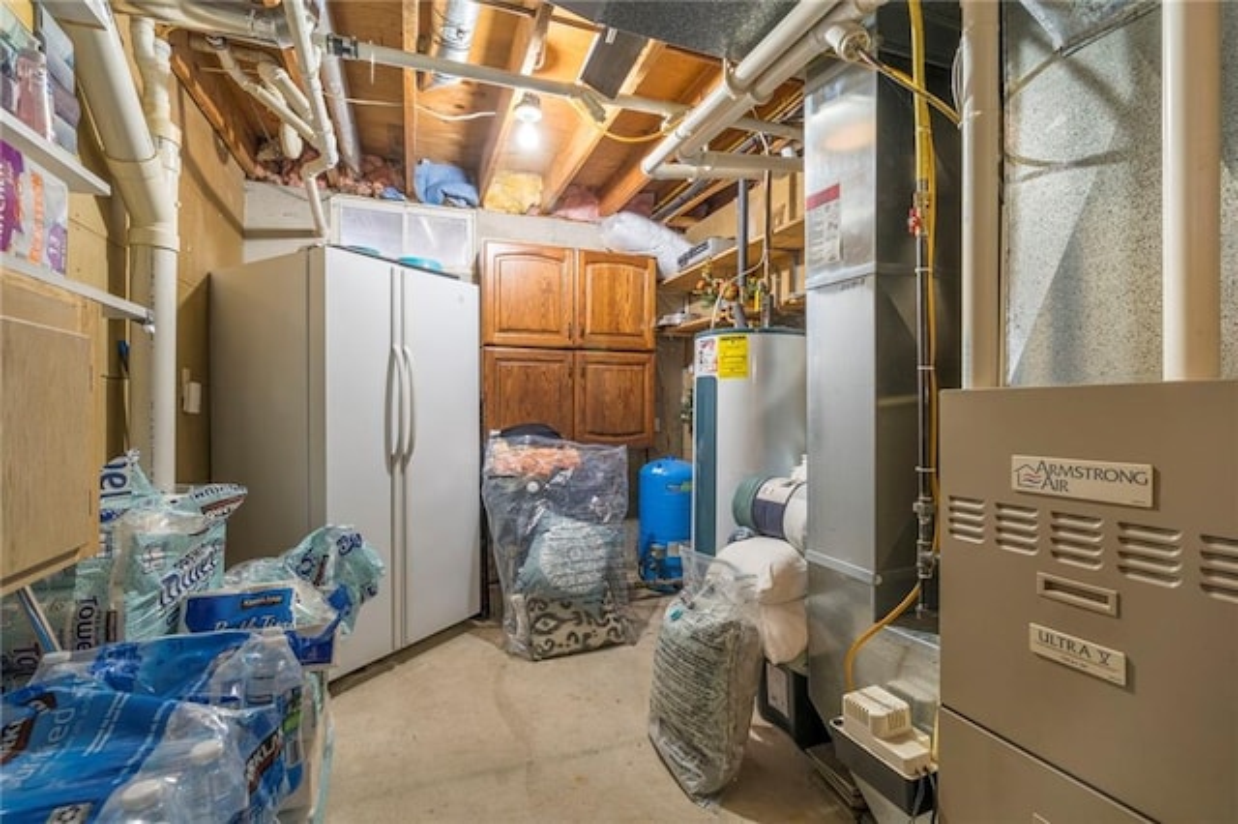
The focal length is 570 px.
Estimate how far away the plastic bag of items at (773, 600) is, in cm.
176.8
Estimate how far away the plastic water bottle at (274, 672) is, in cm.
91.0
